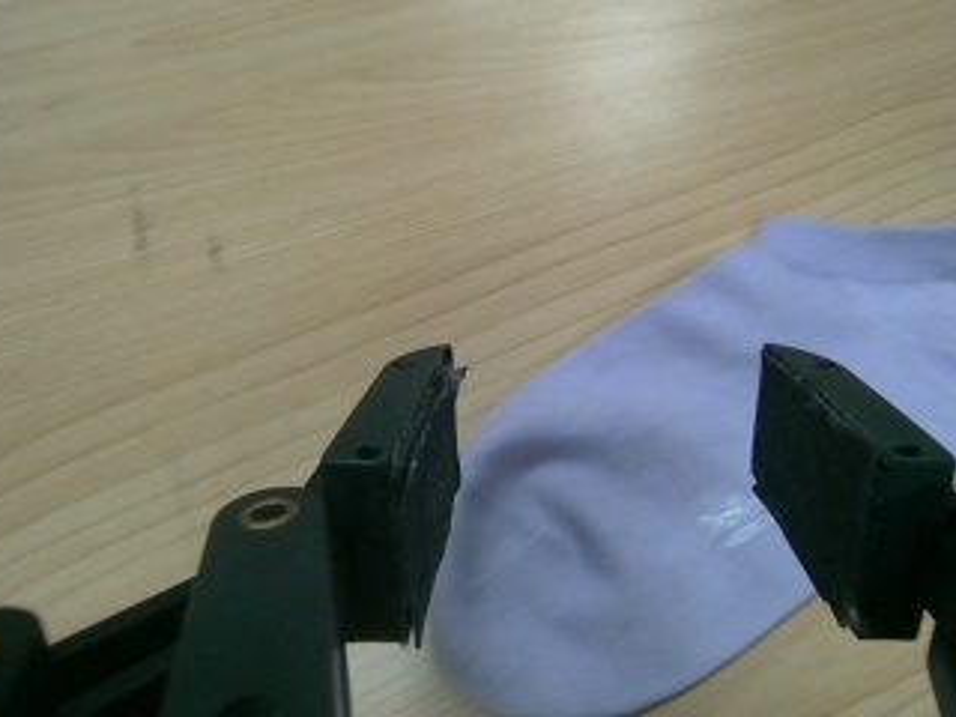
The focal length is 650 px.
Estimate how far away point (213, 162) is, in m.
0.216
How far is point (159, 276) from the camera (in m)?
0.191
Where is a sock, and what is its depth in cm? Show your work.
Position in the image: (622, 575)
Endpoints: (630, 318), (788, 547)
Size in the image = √((788 − 630)² + (547 − 318)²) = 278 px
True size ≈ 6.8 cm
Depth = focal length × true size ÷ size in the image = 650 × 6.8 ÷ 278 = 15.9 cm
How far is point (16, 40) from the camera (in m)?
0.249
